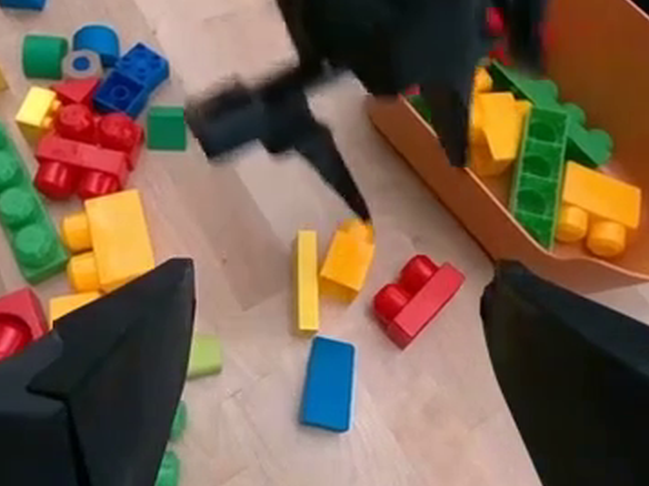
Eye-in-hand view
I'm wondering whether the blue block @ 328,394 is less wide than 2.5 in. -> yep
How far is the blue block @ 328,394 from me, looking through this camera? In inches, please. No need to be exact. -> 15
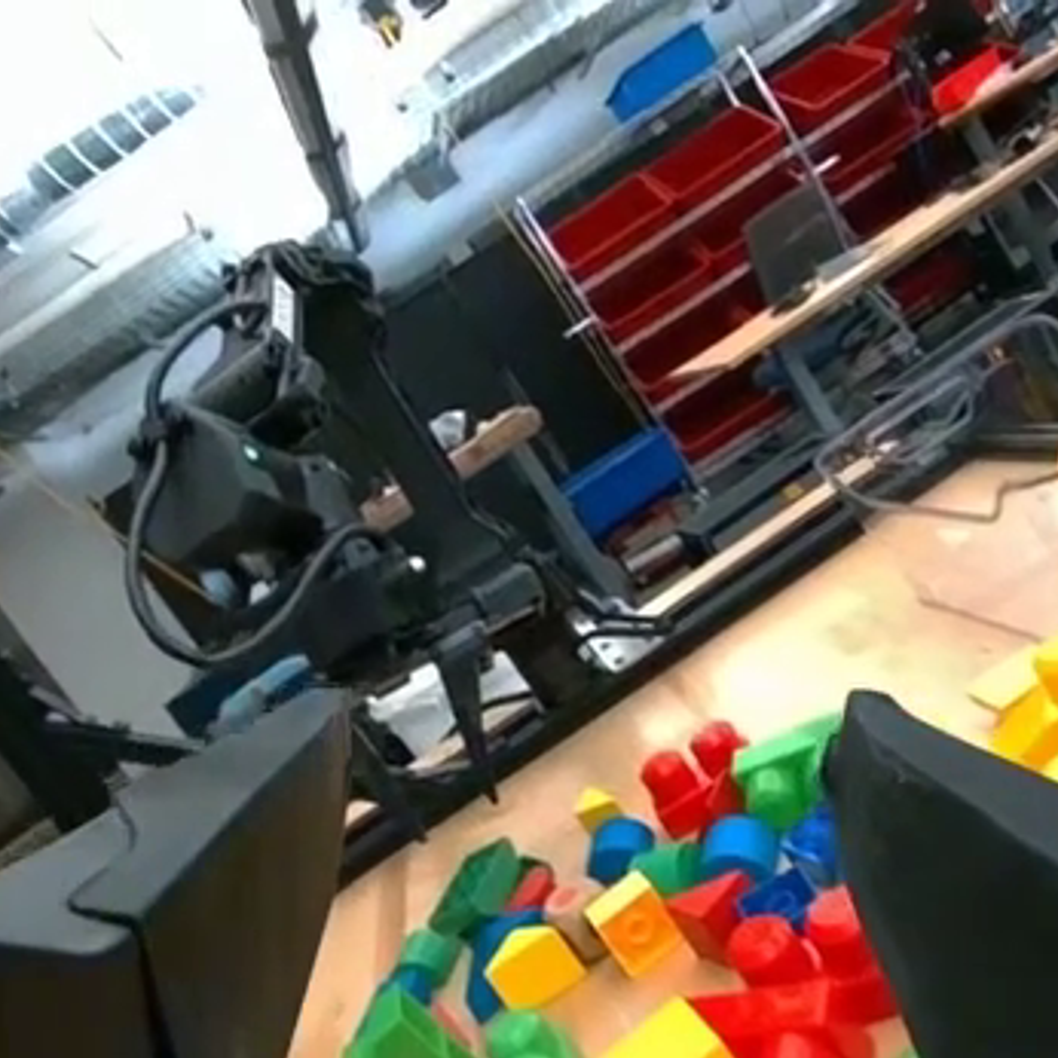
How far is the blue block @ 738,845 from me, looking through this camera? In inches, please. No need to be exact. -> 18
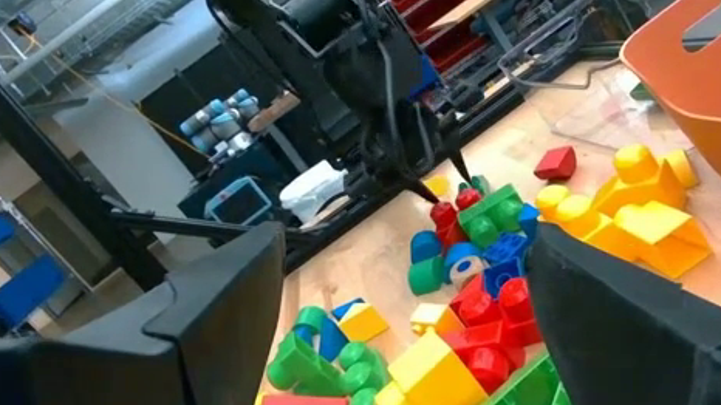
How far is the blue block @ 427,246 from me, looking through this camera? In inches, please. No need to be exact. -> 20
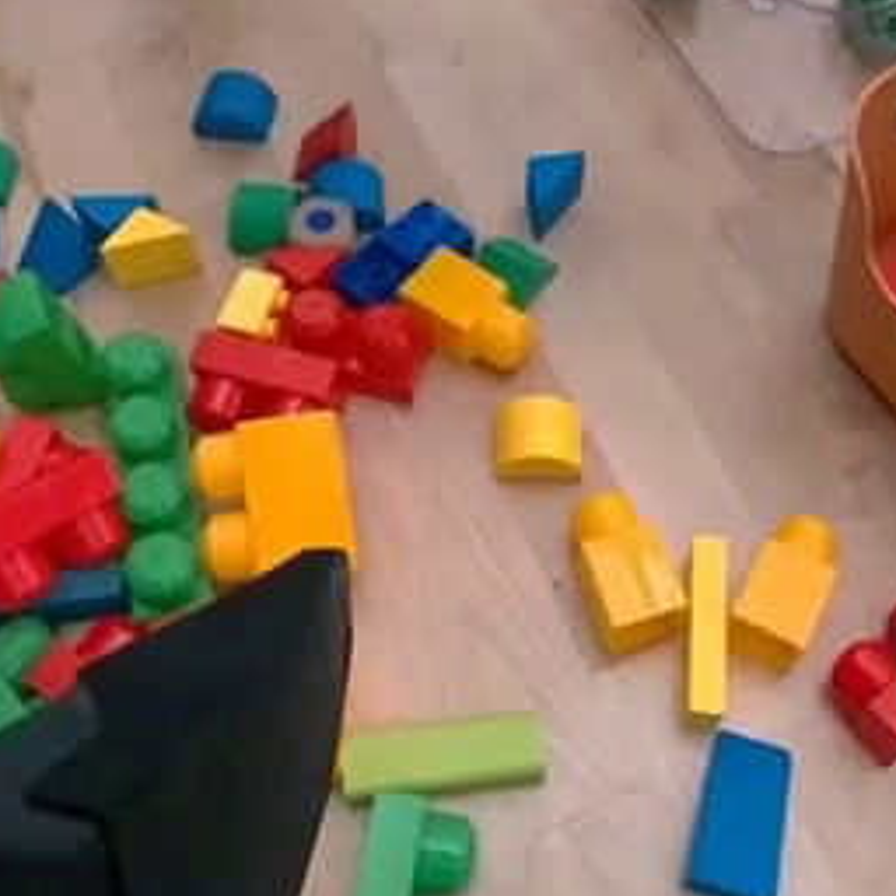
How far is the yellow block @ 792,575 from me, looking through this camera? In inches, please. No need to be exact. -> 17
